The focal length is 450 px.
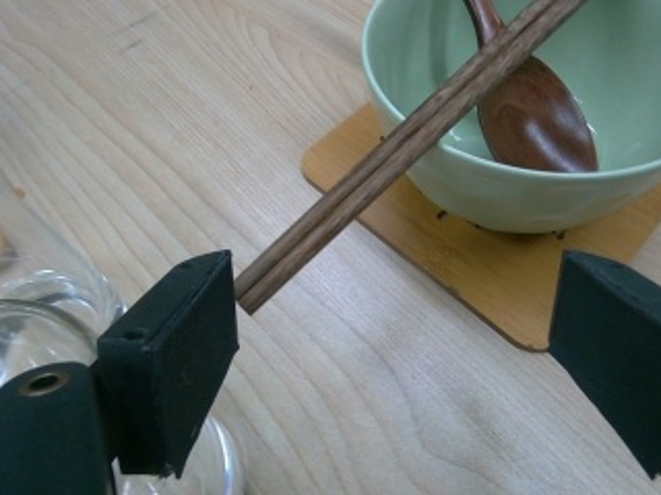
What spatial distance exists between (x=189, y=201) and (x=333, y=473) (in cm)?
13.8

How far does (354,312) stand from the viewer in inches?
6.99

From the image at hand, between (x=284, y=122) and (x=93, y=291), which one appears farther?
(x=284, y=122)

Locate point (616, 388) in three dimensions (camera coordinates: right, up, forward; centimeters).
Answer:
(5.0, -2.5, 7.5)

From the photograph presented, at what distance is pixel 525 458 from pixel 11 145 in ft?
0.965

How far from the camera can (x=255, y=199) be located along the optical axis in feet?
0.699

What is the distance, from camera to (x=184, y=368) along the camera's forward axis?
7.2cm

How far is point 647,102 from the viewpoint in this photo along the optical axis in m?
0.163

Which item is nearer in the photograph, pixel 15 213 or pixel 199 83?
pixel 15 213

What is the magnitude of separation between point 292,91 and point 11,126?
0.163m

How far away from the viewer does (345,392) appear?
0.163m

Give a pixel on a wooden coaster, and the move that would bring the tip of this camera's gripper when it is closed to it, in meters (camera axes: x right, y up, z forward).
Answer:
(519, 269), offset (0.059, -0.002, 0.061)

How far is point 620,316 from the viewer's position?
0.241 feet

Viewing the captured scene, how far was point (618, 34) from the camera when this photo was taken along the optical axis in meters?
0.171

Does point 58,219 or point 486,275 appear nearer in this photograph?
point 486,275

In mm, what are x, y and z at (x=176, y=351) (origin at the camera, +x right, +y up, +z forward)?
(-23, -16, 70)

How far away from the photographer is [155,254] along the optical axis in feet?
0.674

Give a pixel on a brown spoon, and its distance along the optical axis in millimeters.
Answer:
(536, 114), 168 millimeters
